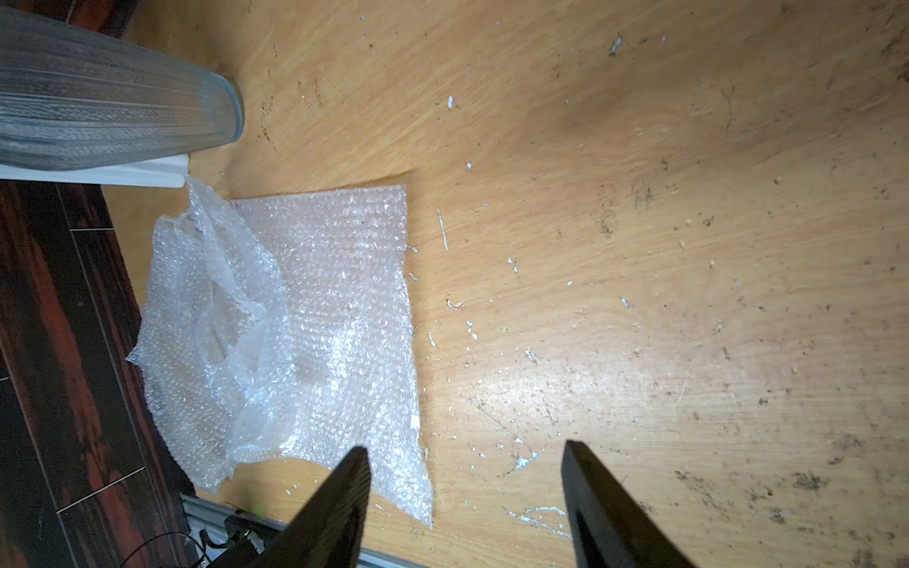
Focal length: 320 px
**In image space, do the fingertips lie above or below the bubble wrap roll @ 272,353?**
Below

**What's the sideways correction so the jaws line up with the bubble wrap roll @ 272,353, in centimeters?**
Left: 22.1 cm

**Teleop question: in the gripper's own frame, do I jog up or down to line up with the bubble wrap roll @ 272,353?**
Down

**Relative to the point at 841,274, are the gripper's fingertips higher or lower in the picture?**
Lower

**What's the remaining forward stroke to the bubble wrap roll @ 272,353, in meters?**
0.237 m

